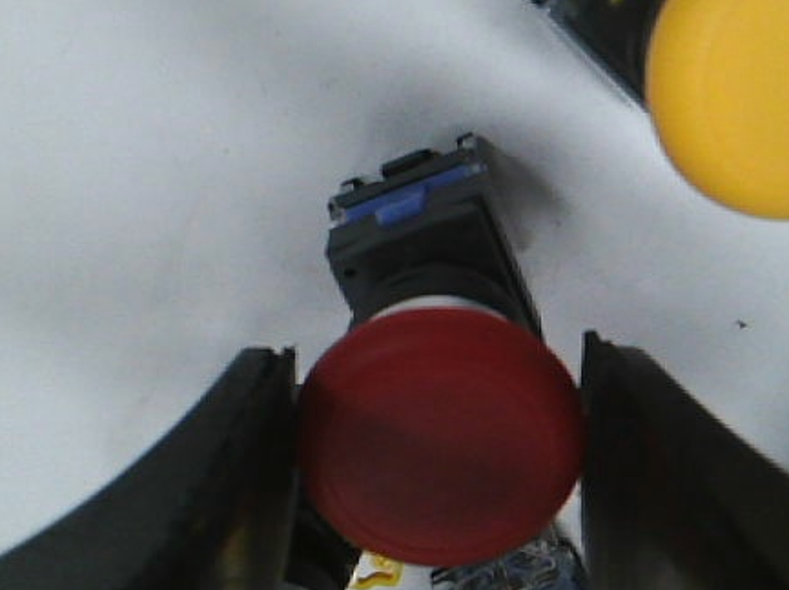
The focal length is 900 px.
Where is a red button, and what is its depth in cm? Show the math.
Location: (443, 421)
Opposite edges: (301, 437), (582, 437)
Span in pixels = 582 − 301 = 281 px
Physical span ≈ 3.5 cm
Depth = focal length × physical span ÷ span in pixels = 900 × 3.5 ÷ 281 = 11.2 cm
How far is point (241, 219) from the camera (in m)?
0.18
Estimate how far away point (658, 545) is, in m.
0.09
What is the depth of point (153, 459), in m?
0.09
